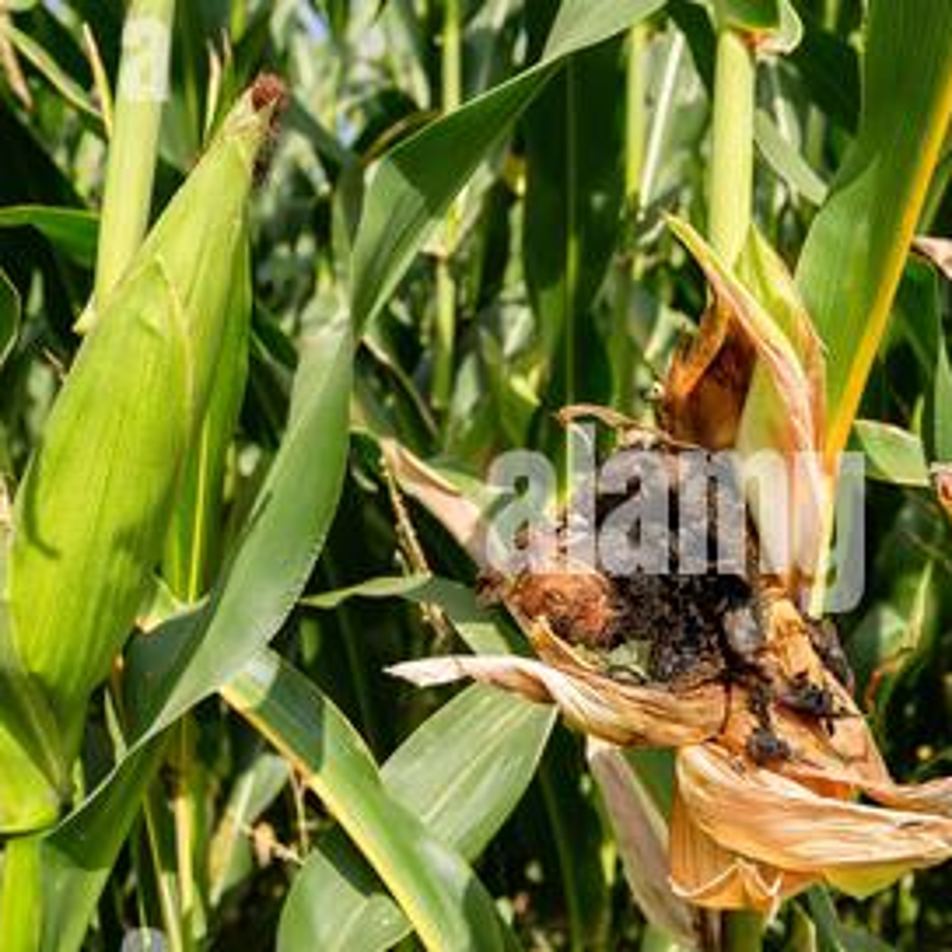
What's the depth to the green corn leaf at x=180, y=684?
That's 39.3 inches.
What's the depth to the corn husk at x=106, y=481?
That's 37.4 inches.
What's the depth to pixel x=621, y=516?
That's 38.5 inches.
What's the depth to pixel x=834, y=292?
That's 39.4 inches.
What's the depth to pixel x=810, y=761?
That's 37.9 inches.
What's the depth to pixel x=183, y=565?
That's 45.3 inches.
